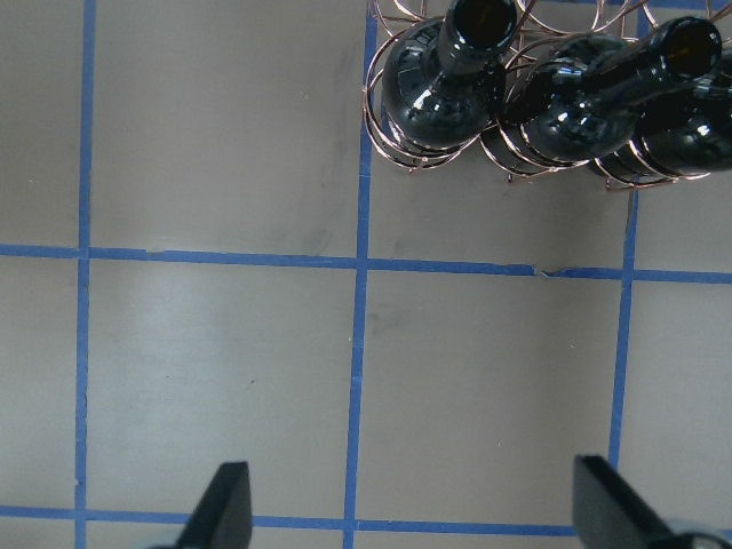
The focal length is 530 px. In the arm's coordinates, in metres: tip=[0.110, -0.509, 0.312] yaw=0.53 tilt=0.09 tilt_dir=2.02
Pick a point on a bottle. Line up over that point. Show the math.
Bottle: at (443, 69)
Where the gripper would land: (381, 337)
Gap right in the image ≈ 0.028 m
Gap up in the image ≈ 0.159 m
Image right, in the arm's axes = (cos(yaw), sin(yaw)) = (cos(0.53), sin(0.53)) = (0.863, 0.506)
Image up, in the arm's axes = (-sin(yaw), cos(yaw)) = (-0.506, 0.863)
Move = gap right × image right + gap up × image up = 0.028 × (0.863, 0.506) + 0.159 × (-0.506, 0.863) = (-0.056, 0.151) m
Target = tip + move = (0.110, -0.509) + (-0.056, 0.151) = (0.054, -0.358) m
Length of the move = √((-0.056)² + 0.151²) = 0.161 m
Lined up before moving (within 0.02 m)? 0.161 ≥ 0.02, so no
